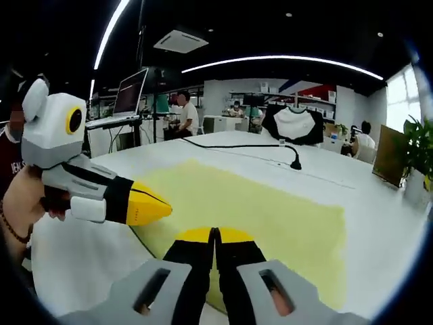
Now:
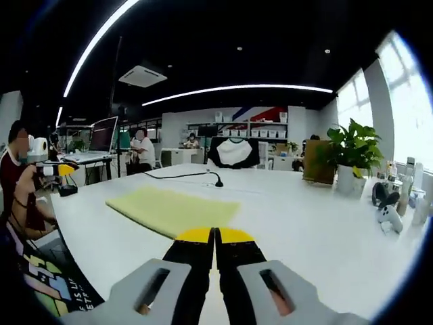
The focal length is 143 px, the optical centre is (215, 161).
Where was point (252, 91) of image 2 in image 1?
[301, 63]
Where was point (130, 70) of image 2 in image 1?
[166, 35]
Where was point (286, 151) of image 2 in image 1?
[336, 133]
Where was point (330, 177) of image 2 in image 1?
[398, 178]
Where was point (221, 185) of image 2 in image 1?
[299, 167]
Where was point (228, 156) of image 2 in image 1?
[287, 128]
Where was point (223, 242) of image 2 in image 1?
on the gripper
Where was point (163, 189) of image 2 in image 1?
[214, 168]
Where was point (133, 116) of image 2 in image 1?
[172, 81]
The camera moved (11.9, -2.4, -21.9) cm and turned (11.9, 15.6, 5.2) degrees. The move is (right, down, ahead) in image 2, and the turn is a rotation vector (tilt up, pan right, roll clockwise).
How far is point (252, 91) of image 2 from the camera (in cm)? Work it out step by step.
Match in image 1: (301, 63)
Lens distortion: too large to triangulate
Depth by eye: about 437.4 cm
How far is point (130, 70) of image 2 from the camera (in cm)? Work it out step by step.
Match in image 1: (166, 35)
Lens distortion: too large to triangulate
Depth by eye: about 220.1 cm
